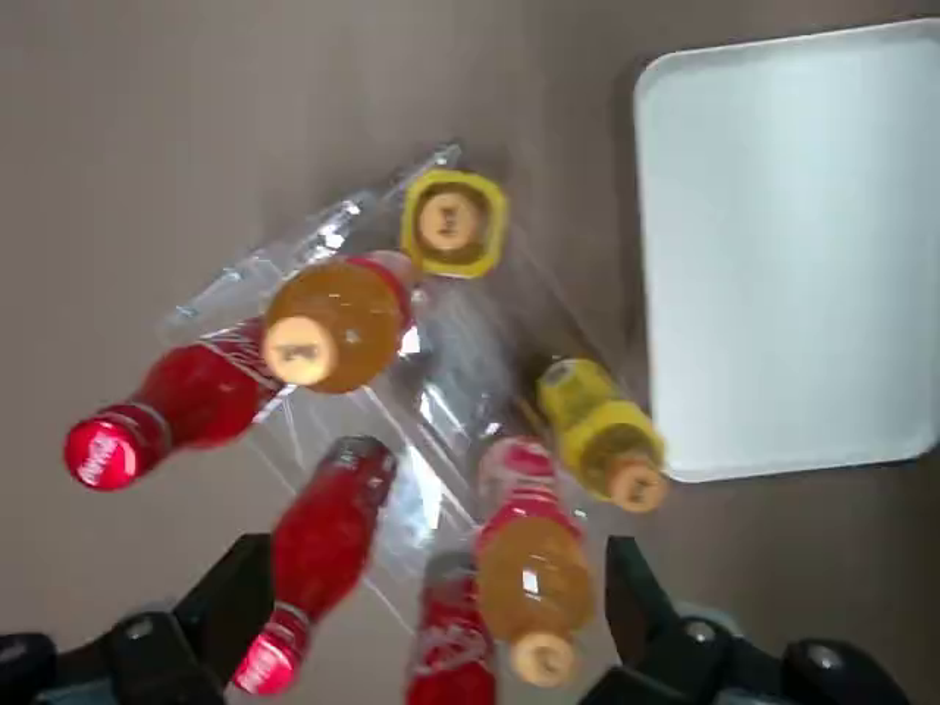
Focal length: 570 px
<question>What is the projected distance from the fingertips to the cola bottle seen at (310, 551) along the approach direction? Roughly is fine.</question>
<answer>0.10m</answer>
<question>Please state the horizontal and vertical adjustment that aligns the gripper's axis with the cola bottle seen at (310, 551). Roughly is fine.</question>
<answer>left 0.07m, down 0.05m</answer>
